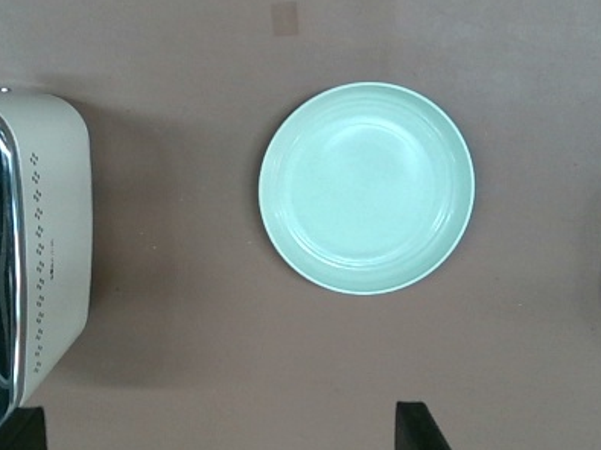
Camera view: the toaster at <43, 219> left or right of the gripper?
Answer:
Left
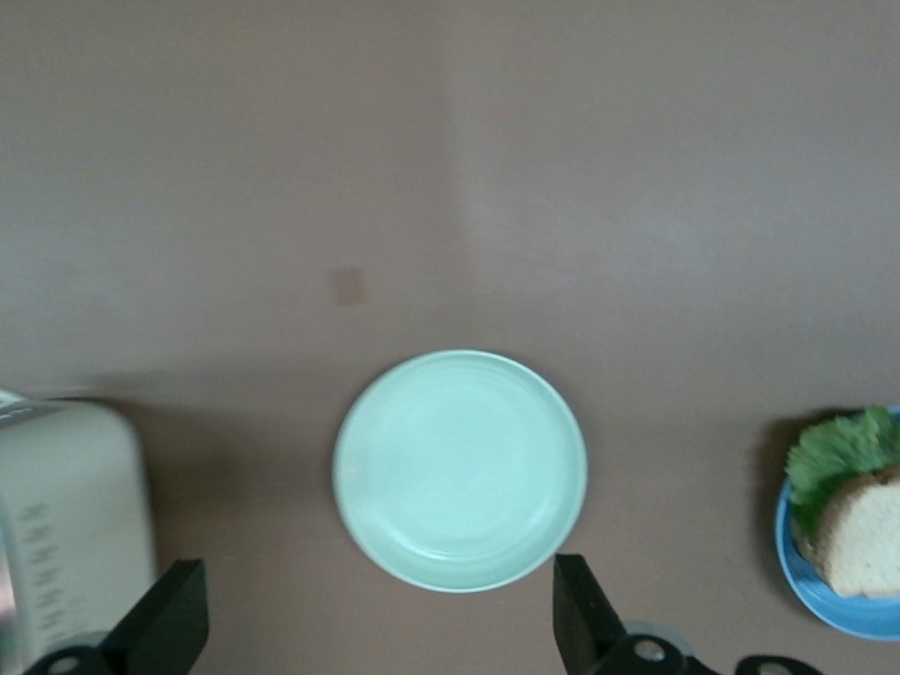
Camera view: the sandwich at <858, 512> left or right of the gripper?
Answer:
Right
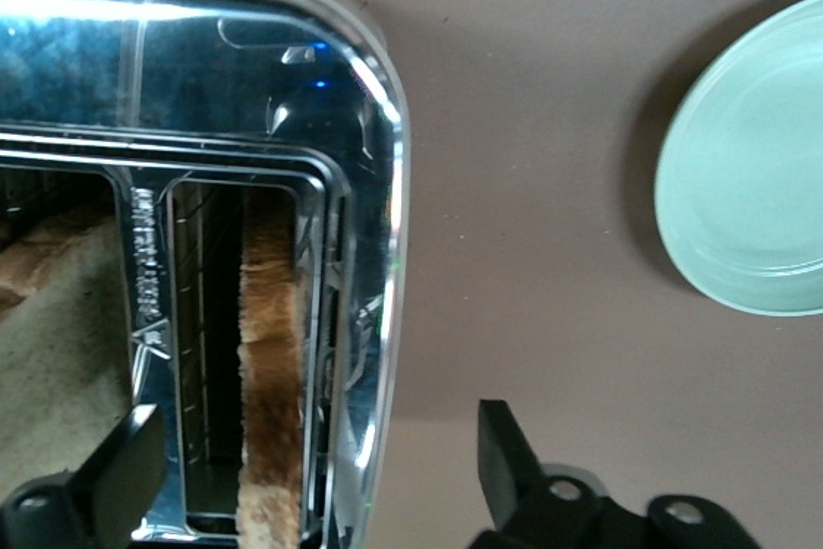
Camera view: the thick slice at <19, 359> left or right of the gripper?
Answer:
Left
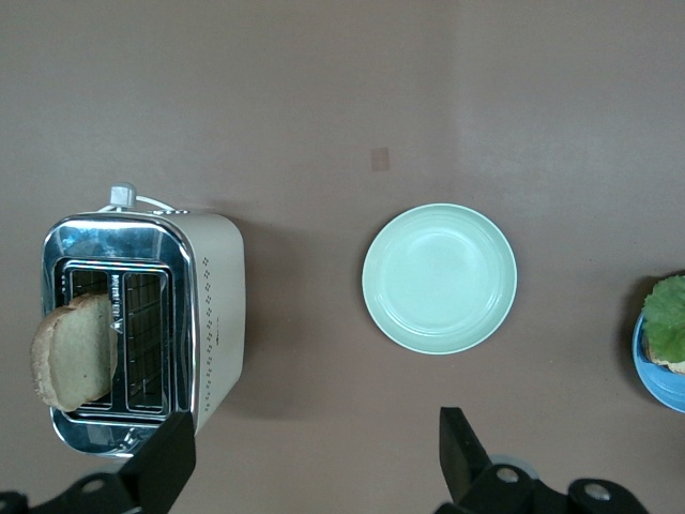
Camera view: the toaster at <208, 310> left or right of the gripper?
Answer:
Left
